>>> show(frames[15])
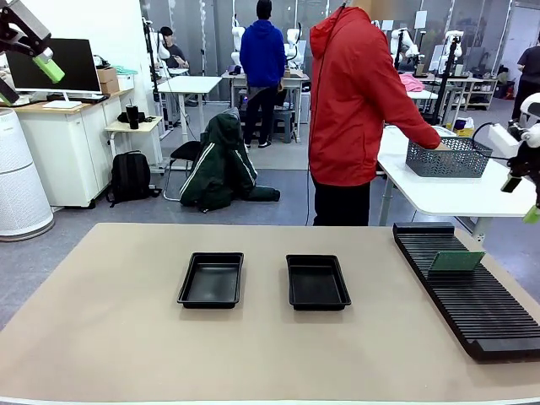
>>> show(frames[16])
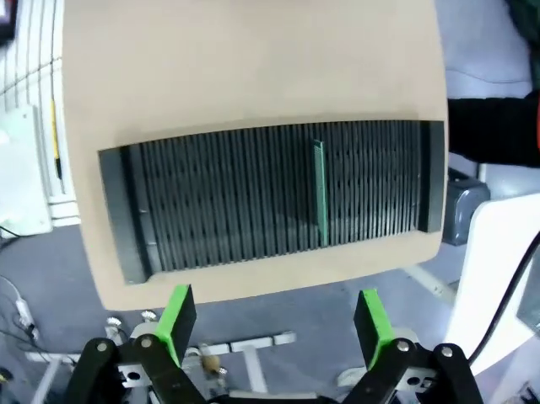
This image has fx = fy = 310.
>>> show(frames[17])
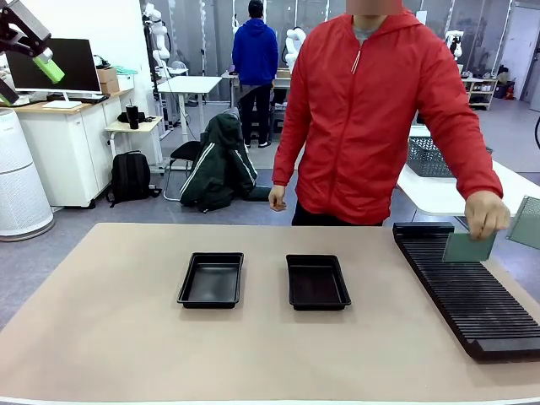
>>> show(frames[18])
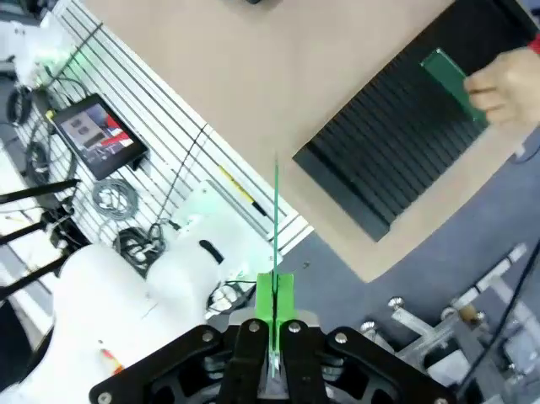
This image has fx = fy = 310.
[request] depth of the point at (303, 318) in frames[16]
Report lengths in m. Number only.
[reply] 1.55
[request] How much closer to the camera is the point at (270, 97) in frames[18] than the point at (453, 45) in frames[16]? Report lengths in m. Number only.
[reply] 0.84
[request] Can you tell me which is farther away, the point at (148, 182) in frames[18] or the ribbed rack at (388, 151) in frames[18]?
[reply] point at (148, 182) in frames[18]
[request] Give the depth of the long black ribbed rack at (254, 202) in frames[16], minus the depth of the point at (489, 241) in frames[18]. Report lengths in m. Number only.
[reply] -0.83
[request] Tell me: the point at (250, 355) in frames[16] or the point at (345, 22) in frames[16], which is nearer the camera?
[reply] point at (345, 22) in frames[16]
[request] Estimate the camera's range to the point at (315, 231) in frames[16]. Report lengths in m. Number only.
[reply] 0.42
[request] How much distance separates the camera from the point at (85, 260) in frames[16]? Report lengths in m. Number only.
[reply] 1.23
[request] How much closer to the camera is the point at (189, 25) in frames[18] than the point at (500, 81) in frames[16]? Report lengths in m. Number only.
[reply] 0.97
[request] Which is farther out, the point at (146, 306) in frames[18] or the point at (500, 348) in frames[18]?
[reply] point at (500, 348) in frames[18]
